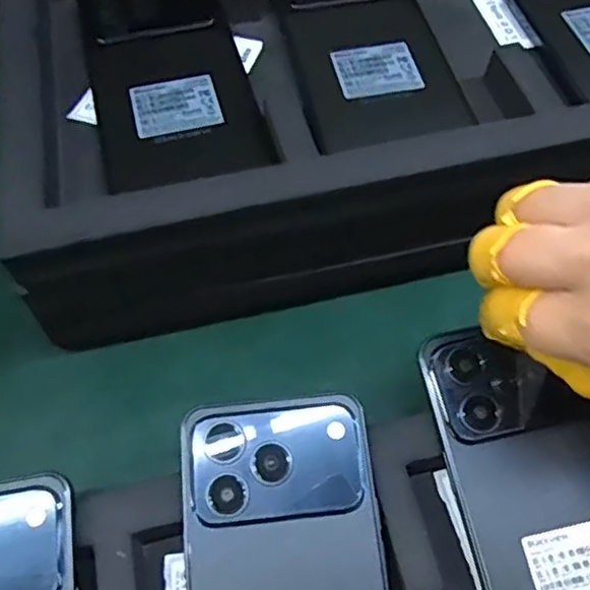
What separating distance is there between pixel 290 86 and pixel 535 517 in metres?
0.223

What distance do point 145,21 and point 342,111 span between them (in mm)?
121

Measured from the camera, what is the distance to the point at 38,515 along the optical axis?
0.260m

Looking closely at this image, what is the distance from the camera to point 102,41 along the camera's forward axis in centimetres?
33.8

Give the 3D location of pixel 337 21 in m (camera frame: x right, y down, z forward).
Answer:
(0.023, -0.145, 0.346)

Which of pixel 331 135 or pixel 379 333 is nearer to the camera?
pixel 331 135

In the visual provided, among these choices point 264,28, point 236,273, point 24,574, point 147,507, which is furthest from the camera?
point 264,28

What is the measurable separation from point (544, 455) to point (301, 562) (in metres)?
0.108

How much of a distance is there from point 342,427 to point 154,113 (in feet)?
0.554

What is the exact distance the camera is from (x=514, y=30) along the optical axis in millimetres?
352

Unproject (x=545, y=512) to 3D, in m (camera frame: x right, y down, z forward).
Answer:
(0.101, 0.087, 0.266)

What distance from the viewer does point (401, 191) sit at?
29.2cm

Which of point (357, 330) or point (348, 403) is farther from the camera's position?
point (357, 330)

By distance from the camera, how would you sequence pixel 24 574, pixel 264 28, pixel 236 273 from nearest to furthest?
pixel 24 574 → pixel 236 273 → pixel 264 28

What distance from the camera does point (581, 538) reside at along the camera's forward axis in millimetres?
262

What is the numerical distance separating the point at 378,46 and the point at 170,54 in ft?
0.348

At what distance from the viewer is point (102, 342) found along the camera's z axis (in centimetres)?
33.8

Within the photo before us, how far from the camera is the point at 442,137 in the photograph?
29.2 cm

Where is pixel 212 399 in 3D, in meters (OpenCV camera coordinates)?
(-0.039, 0.050, 0.318)

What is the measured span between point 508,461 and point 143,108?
0.228 m

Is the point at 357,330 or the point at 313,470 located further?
the point at 357,330

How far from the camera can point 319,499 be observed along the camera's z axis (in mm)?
263

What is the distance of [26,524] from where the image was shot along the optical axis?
0.847 ft
